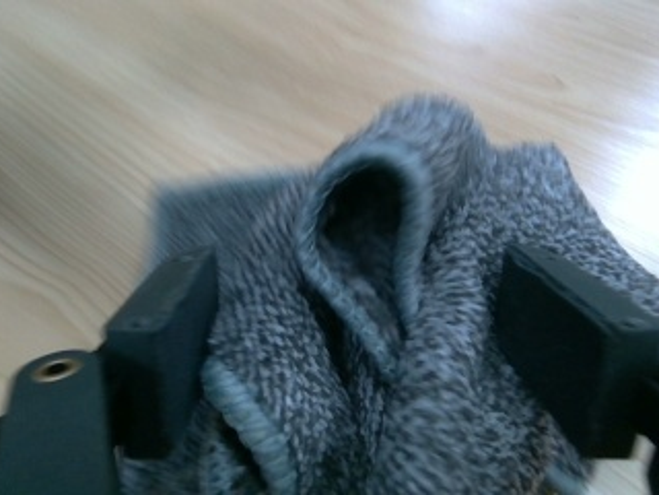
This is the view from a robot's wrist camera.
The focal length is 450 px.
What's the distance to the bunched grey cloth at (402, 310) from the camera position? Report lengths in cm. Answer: Maybe 9.4 cm.
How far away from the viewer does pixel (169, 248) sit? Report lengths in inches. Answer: Maybe 5.6 in.
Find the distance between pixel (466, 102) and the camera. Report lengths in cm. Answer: 19.6 cm, roughly.
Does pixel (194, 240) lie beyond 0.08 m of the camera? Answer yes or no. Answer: Yes.
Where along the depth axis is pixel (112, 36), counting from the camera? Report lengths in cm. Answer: 22.2 cm from the camera.
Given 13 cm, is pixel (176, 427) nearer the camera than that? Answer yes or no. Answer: Yes.
